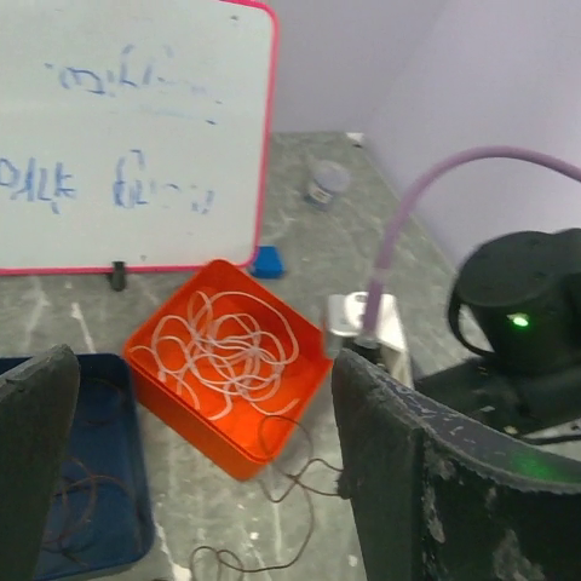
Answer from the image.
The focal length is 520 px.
<question>Pretend the robot grabs the blue eraser at <266, 266> and brings it to the navy tray at <99, 533>. Does the gripper carry it left or right in the frame?</question>
<answer>left</answer>
<question>in the image, relative to the navy tray at <99, 533>, is the orange tray at <228, 441> left or right?</question>
<answer>right</answer>
<question>So the gripper opens to 10 cm. Is the orange tray at <228, 441> narrow enough for it?</question>
<answer>no</answer>
<question>in terms of distance from the camera, is the navy tray at <99, 533> farther or closer than the blue eraser at <266, 266>?</question>
<answer>closer</answer>
<question>vertically in the picture, does the blue eraser at <266, 266> go down or up to reach the navy tray at <99, 533>?</question>
<answer>down</answer>
<question>In this photo, which way must the blue eraser at <266, 266> travel vertically to reach the orange tray at <228, 441>: up or down?</question>
<answer>down</answer>
